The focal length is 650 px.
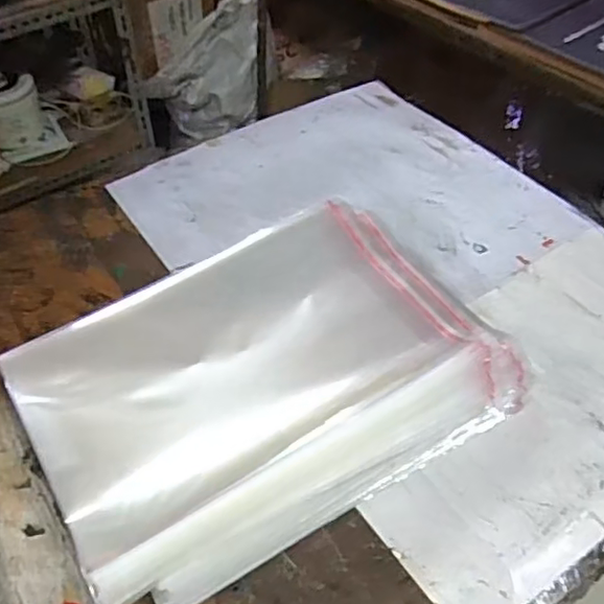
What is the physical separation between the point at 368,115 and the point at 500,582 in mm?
690

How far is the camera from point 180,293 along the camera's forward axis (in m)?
0.653

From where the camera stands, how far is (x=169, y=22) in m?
1.846

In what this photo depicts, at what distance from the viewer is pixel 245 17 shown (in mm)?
2006

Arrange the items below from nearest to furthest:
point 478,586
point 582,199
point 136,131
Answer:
point 478,586
point 136,131
point 582,199

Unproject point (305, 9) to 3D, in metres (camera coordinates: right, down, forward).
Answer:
(0.012, -1.036, 2.372)

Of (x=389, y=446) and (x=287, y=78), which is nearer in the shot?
(x=389, y=446)

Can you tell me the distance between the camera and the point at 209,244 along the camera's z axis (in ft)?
2.686

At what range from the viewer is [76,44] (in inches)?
81.36

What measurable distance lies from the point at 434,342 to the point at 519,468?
0.138 meters

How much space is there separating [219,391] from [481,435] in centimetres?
24.9

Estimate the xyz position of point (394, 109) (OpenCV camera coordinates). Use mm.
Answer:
(138, -288, 992)

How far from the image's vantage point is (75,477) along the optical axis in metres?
0.527

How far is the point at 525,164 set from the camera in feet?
6.452

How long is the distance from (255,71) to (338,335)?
5.527ft

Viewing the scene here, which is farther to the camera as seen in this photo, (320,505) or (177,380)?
(177,380)

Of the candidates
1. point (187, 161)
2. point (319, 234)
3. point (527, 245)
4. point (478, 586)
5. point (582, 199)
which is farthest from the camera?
point (582, 199)

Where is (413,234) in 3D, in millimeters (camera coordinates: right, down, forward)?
(136, -82, 802)

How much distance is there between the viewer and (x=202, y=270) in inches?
26.68

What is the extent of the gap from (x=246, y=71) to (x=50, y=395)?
1716 millimetres

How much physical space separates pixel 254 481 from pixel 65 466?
0.536ft

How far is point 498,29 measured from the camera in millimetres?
1384
